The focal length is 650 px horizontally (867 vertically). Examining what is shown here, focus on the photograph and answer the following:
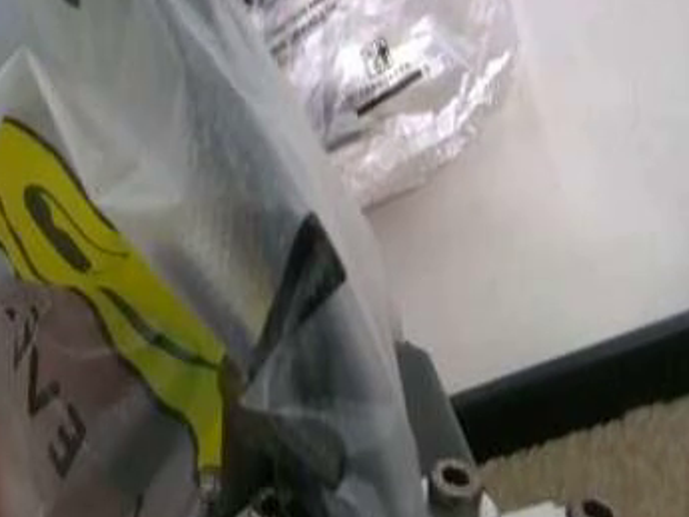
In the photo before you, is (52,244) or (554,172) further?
(554,172)

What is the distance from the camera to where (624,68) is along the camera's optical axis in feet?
1.309

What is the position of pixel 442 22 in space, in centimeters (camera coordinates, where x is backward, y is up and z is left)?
(-37.1, 9.4, -5.0)

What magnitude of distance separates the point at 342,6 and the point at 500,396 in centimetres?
23.2

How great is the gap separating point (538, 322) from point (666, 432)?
3.90 inches

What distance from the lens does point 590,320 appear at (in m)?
0.457

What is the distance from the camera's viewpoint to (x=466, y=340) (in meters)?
0.458

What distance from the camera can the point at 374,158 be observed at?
0.381 m

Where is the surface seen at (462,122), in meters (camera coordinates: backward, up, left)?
(-0.385, 0.056, -0.064)

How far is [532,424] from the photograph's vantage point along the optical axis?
0.478m

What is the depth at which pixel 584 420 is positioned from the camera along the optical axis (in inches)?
18.72

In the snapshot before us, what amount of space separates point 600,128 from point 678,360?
0.138 meters

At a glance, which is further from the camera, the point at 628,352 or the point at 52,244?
the point at 628,352

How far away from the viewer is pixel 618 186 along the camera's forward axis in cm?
42.5

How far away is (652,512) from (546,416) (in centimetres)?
7.8

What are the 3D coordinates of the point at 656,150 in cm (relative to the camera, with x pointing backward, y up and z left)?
(-41.7, 4.6, -17.9)

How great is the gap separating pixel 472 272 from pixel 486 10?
0.127 metres

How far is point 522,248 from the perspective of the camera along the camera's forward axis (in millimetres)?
437

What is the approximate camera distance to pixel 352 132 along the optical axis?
37.6 cm

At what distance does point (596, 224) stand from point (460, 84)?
12.0 centimetres
